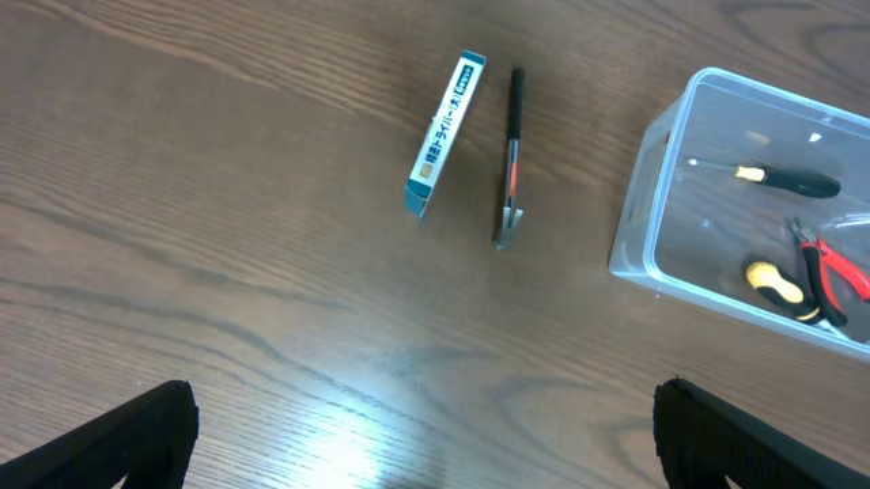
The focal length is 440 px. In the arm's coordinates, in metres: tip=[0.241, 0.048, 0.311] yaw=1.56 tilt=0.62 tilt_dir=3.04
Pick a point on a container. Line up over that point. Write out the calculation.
Container: pixel (702, 222)
Going straight down, the gripper lands at: (414, 335)
Error right in the image ~ 0.289 m
Error up in the image ~ 0.113 m
Image right, in the arm's axes = (cos(yaw), sin(yaw)) = (cos(1.56), sin(1.56)) = (0.011, 1.000)
Image up, in the arm's axes = (-sin(yaw), cos(yaw)) = (-1.000, 0.011)
Move = error right * image right + error up * image up = 0.289 * (0.011, 1.000) + 0.113 * (-1.000, 0.011) = (-0.110, 0.290) m
Target = tip + move = (0.241, 0.048) + (-0.110, 0.290) = (0.131, 0.338) m
Distance to move = sqrt((-0.110)**2 + 0.290**2) = 0.310 m
Lined up before moving (within 0.02 m)? 0.310 >= 0.02, so no
